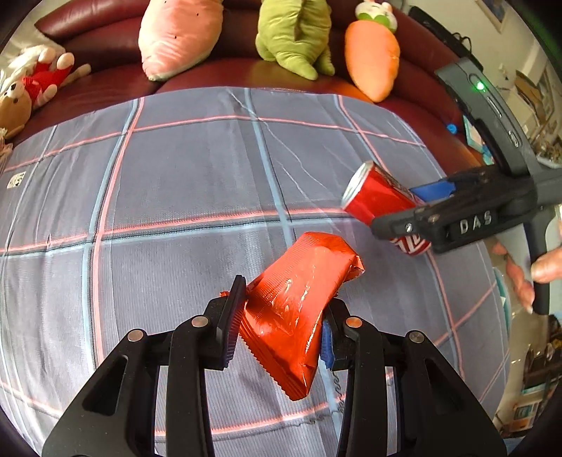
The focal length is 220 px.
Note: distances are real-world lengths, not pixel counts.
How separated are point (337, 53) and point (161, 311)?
84.6 cm

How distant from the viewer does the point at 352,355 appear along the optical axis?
0.203 feet

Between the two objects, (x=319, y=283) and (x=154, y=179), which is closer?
(x=319, y=283)

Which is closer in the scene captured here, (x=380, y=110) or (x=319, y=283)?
(x=319, y=283)

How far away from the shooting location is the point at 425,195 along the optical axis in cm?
19.0

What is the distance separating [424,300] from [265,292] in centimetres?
18.3

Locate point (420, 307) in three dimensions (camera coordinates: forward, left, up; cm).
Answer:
(17.3, -14.8, -8.0)

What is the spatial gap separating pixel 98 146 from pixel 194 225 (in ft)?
0.61

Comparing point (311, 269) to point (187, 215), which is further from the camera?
point (187, 215)

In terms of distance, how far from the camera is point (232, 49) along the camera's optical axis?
507mm

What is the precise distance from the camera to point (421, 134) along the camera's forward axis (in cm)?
55.1

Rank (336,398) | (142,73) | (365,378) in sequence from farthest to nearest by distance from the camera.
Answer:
(142,73) → (336,398) → (365,378)

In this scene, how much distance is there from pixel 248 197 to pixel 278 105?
7.25 inches

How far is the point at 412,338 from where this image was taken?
0.06 meters

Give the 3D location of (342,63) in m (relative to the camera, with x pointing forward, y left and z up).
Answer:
(0.577, -0.245, 0.590)

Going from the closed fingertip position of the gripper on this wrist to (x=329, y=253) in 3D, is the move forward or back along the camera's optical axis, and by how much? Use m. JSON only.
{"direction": "back", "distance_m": 0.028}

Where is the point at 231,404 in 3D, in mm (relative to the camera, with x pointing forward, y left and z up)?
(108, 29, -118)

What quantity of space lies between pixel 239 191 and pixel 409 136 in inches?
14.95

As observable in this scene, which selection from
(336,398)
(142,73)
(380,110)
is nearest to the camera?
(336,398)

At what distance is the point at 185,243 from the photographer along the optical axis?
0.519 feet

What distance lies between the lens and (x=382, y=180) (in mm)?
165

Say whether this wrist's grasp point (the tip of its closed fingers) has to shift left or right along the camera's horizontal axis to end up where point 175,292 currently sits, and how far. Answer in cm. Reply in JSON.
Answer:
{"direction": "left", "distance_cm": 7.1}

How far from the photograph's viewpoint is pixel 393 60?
51.5 centimetres

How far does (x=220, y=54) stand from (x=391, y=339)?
78.0 cm

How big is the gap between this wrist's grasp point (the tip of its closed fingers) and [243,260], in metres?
0.04

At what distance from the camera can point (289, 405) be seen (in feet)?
0.37

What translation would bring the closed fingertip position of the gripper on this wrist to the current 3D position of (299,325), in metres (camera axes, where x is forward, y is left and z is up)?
(-0.045, -0.011, -0.007)
